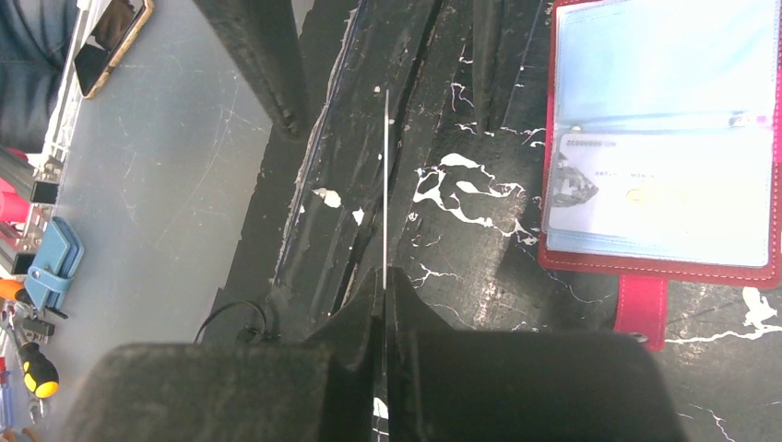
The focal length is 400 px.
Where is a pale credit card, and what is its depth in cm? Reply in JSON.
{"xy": [650, 189], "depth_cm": 20.1}
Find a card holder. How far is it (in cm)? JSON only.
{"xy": [663, 82], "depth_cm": 20.3}
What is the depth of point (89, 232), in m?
0.505
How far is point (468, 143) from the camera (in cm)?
26.2
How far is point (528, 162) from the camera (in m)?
0.241
